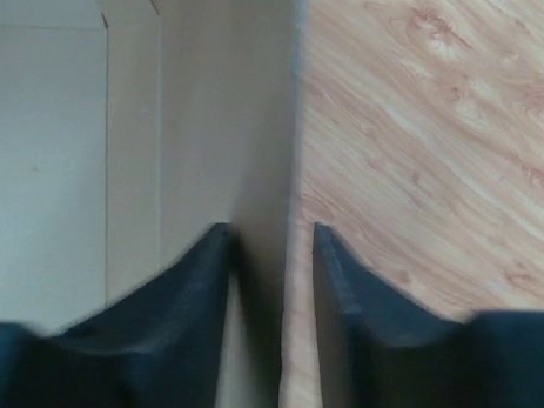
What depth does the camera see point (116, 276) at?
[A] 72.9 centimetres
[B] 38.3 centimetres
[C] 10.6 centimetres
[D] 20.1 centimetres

B

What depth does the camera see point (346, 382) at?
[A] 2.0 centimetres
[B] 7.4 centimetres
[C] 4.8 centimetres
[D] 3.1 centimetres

B

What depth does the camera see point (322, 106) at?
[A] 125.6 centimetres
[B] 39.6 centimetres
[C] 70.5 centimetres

B

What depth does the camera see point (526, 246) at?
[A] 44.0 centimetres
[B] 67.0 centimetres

A

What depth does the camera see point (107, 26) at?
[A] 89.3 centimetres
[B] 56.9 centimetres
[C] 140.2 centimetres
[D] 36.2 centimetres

D

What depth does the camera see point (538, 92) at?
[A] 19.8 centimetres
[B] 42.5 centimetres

B

